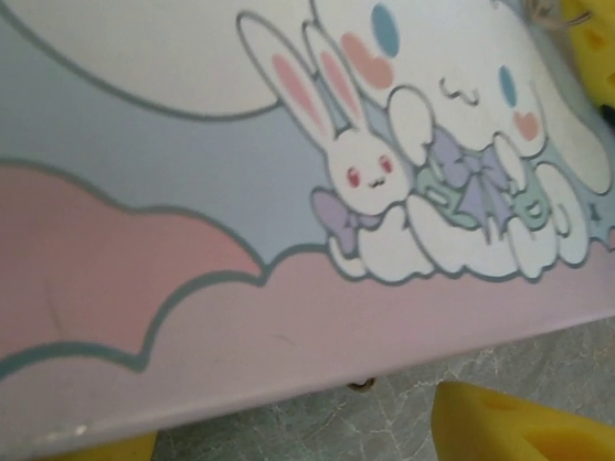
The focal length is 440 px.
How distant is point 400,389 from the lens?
5.98 inches

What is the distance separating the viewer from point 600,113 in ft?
0.356

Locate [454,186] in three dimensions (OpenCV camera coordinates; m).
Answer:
(0.021, -0.006, 0.063)

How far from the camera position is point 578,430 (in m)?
0.071

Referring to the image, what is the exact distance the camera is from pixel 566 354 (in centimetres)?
23.5

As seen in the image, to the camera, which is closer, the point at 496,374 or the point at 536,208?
the point at 536,208

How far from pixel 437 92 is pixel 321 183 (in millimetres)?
29

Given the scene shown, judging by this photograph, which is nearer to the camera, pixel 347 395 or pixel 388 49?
pixel 388 49

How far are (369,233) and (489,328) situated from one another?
26mm

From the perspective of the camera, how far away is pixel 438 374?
167 millimetres

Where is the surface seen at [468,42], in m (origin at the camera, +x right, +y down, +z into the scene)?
(0.027, -0.032, 0.075)

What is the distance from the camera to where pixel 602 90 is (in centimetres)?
10.3

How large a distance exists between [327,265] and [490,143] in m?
0.042

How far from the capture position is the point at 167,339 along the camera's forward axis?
0.038 metres

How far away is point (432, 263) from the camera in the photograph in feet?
0.189

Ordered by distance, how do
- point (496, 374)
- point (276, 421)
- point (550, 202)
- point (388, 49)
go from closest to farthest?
point (388, 49) → point (550, 202) → point (276, 421) → point (496, 374)

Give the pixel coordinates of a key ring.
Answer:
(542, 3)

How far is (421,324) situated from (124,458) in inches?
2.33
